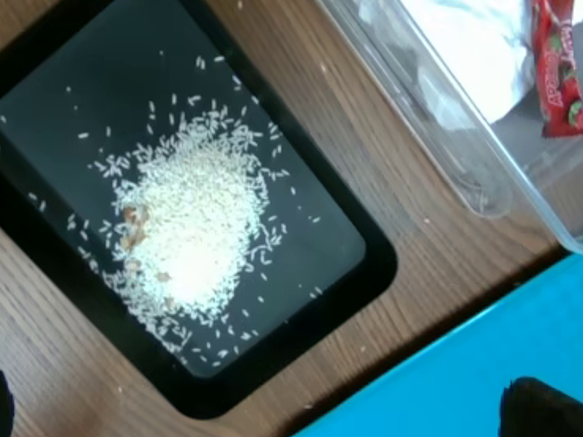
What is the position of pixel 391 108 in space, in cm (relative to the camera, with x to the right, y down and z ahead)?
(7.0, -7.8, 36.8)

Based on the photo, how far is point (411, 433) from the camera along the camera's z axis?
0.43 meters

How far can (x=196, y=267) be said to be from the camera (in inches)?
14.66

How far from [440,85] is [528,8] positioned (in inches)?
3.04

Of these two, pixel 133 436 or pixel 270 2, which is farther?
pixel 133 436

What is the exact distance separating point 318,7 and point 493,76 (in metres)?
0.12

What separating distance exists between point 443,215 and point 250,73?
0.578 ft

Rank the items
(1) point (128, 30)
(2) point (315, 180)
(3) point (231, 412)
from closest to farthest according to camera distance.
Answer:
(1) point (128, 30) → (2) point (315, 180) → (3) point (231, 412)

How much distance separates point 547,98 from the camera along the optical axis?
0.33 m

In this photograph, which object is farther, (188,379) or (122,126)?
(188,379)

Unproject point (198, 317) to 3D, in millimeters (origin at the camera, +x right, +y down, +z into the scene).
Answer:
(-70, 74, 381)

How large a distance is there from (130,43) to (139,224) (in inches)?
4.88

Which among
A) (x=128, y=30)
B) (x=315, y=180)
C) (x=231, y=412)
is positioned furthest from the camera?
(x=231, y=412)

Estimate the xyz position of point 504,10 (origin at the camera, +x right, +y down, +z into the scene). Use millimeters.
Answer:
(137, -135, 338)

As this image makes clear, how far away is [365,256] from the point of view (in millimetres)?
389

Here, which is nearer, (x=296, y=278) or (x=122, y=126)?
(x=122, y=126)

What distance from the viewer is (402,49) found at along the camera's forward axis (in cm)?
34.0

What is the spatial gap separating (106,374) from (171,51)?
242 mm

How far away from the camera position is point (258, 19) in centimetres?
34.3

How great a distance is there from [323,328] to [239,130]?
16.0 centimetres

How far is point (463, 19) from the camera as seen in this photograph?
0.33m

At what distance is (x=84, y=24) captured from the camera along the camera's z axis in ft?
1.07

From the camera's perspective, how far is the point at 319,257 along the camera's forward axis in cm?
38.4
